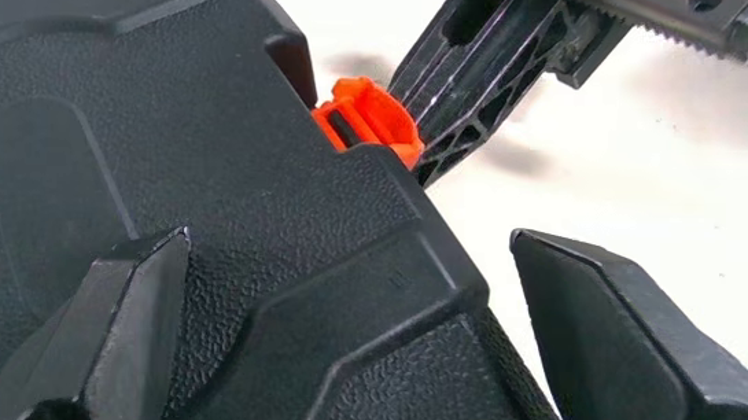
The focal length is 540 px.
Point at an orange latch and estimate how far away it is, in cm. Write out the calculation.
Location: (361, 114)
Opposite edges: (333, 97), (414, 163)
Apparent size = √((414 − 333)² + (163 − 97)²) = 104 px
Physical size ≈ 2.6 cm
Distance from the camera = focal length × physical size ÷ apparent size = 540 × 2.6 ÷ 104 = 13.5 cm
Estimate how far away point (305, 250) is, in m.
0.102
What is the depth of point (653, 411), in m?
0.064
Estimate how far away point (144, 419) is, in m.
0.076
